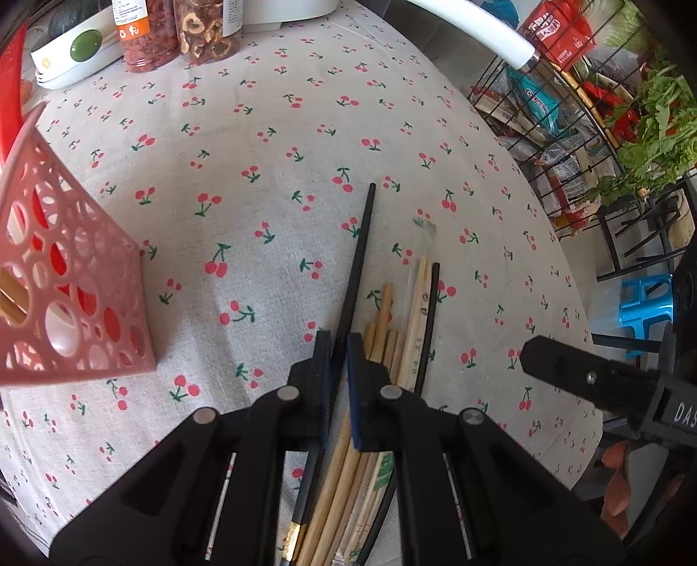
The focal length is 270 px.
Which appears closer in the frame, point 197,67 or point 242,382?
point 242,382

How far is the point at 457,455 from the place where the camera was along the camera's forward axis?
5.8 cm

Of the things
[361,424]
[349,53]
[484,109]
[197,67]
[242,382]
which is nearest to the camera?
[361,424]

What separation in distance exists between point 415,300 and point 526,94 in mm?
360

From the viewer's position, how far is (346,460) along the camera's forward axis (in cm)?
10.8

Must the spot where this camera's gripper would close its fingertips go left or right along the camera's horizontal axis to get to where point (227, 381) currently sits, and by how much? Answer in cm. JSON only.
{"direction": "left", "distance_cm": 5.1}

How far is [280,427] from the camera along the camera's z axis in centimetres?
6.6

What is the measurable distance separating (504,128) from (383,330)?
0.391m

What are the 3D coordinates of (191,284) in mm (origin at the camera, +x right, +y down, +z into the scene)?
(-71, 5, 118)

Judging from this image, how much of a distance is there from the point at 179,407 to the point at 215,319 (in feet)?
0.161

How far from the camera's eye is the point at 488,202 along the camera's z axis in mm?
180

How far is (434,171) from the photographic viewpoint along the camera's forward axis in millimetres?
174

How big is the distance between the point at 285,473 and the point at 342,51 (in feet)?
1.085

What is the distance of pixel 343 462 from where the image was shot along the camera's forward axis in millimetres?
108

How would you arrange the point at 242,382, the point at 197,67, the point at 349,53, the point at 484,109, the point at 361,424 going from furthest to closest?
the point at 484,109, the point at 349,53, the point at 197,67, the point at 242,382, the point at 361,424

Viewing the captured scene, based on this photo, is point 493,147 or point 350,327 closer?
point 350,327

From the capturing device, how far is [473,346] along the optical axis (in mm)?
144

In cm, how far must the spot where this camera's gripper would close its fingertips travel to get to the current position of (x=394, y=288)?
4.3

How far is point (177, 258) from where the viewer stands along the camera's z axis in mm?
120

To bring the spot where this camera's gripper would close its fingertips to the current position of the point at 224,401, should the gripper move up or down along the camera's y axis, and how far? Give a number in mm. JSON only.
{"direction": "down", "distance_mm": 25}

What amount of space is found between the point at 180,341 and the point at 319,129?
5.99 inches

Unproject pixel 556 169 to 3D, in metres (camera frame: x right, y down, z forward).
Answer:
(0.311, -0.148, 0.261)

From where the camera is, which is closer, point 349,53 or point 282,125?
point 282,125

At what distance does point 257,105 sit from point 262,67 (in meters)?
0.054

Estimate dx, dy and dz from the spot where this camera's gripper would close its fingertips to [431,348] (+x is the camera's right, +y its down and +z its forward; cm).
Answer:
(5.3, 0.6, 0.8)

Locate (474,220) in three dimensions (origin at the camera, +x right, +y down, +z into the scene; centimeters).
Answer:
(9.9, -3.9, 17.1)

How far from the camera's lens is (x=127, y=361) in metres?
0.077
